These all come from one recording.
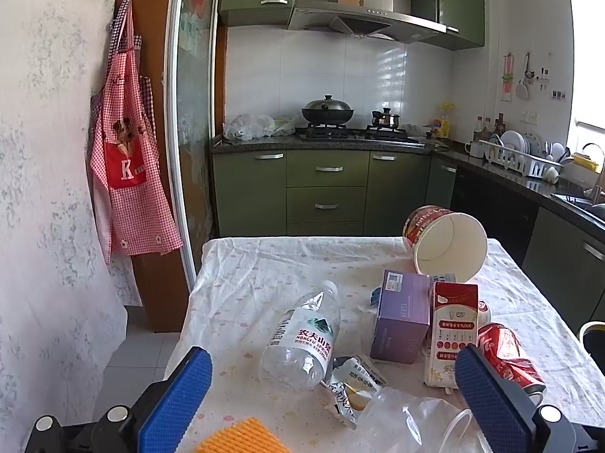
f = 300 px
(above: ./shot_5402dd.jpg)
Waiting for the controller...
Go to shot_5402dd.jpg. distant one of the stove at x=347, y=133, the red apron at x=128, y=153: stove
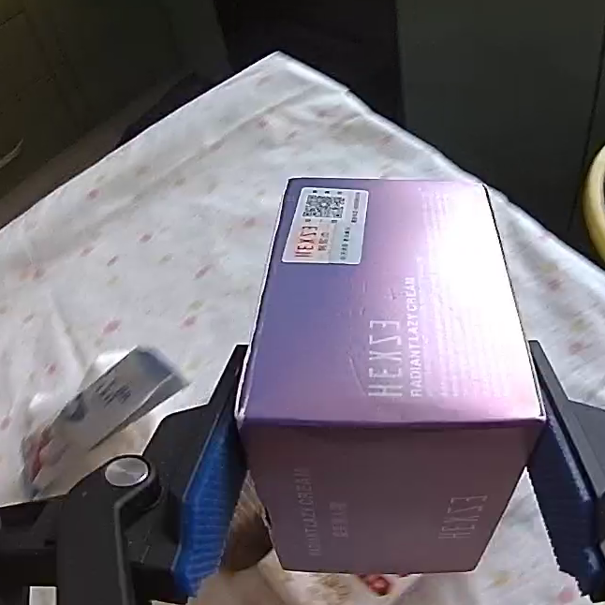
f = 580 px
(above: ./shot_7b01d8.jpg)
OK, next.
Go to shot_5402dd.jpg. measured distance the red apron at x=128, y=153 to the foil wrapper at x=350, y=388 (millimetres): 1011
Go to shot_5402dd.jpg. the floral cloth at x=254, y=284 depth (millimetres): 467
